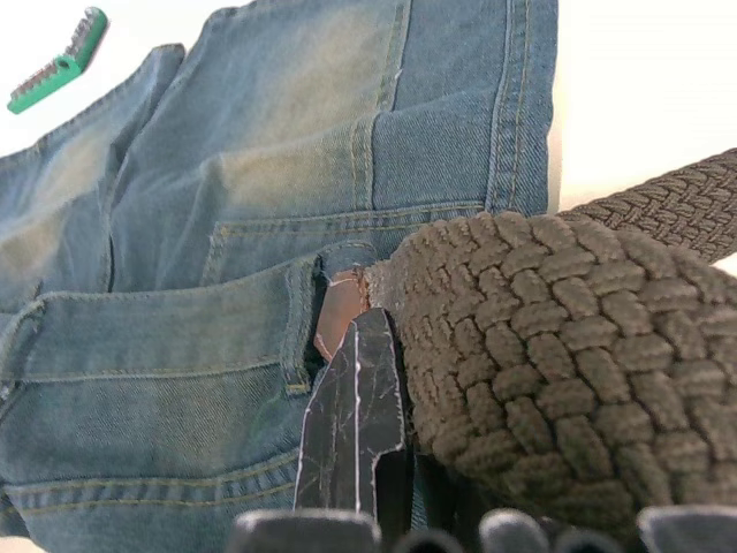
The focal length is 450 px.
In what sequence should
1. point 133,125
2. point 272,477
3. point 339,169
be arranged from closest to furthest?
point 272,477
point 339,169
point 133,125

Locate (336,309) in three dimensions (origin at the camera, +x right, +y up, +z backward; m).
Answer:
(-0.011, -0.011, -0.143)

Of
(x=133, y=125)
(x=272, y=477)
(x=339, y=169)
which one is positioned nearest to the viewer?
(x=272, y=477)

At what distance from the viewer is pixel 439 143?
0.19 m

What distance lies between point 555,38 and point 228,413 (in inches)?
7.91

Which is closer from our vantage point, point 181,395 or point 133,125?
point 181,395

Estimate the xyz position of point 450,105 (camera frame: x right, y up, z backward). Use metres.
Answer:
(0.035, 0.074, -0.195)

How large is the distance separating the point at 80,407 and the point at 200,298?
0.245 ft

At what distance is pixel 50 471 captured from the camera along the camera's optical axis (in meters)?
0.20

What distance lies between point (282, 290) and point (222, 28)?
265 mm

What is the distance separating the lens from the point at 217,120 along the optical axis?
286mm

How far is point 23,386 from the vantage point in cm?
21.4

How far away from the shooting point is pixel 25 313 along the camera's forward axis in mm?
217

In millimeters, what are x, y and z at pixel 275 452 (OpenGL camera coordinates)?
(-33, -61, -155)

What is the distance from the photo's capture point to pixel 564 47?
0.624 ft

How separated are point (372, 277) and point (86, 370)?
16.5 centimetres

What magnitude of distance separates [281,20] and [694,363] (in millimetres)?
335

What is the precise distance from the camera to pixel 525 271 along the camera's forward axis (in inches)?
2.50

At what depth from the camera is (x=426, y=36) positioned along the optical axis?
0.23 m

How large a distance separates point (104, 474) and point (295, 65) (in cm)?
24.1

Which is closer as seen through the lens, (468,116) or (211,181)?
(468,116)

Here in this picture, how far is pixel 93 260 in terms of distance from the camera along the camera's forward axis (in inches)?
11.20

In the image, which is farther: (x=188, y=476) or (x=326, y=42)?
(x=326, y=42)
